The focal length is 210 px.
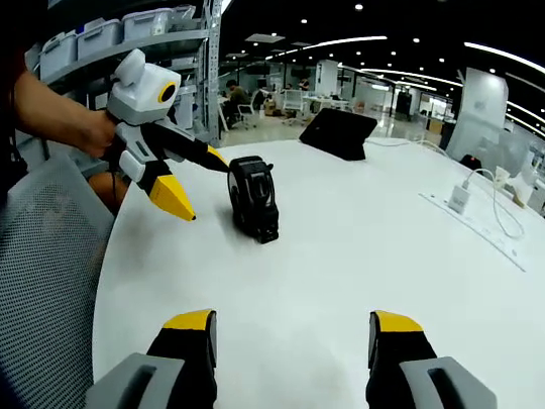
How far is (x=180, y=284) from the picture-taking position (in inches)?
7.96

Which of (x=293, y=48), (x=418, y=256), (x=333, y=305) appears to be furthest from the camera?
(x=293, y=48)

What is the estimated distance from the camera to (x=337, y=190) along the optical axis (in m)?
0.386

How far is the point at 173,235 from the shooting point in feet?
0.894

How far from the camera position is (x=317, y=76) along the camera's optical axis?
4842 millimetres

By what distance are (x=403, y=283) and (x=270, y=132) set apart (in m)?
3.818

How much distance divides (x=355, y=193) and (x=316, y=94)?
5.384m

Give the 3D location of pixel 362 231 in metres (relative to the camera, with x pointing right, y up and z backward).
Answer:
(0.126, -0.038, -0.278)

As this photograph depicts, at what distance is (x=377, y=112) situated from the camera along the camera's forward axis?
4381mm

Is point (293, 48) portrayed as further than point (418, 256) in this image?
Yes

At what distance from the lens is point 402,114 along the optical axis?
4.346m

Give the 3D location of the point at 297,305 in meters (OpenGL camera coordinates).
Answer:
(0.022, -0.095, -0.184)

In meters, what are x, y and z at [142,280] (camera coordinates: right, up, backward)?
(-0.151, -0.084, -0.201)

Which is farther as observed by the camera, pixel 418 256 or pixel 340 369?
pixel 418 256

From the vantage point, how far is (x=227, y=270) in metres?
0.224

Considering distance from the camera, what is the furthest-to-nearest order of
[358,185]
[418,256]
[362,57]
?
[362,57] → [358,185] → [418,256]

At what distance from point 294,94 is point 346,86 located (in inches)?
56.81

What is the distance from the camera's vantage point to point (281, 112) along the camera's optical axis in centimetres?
497.4

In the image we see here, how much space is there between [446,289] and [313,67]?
243.50 inches

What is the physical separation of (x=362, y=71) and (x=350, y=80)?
1.582 feet

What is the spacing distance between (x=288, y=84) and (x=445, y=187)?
5.631m

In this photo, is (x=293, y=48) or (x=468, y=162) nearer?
(x=468, y=162)

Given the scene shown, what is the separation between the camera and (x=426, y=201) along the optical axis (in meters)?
0.358
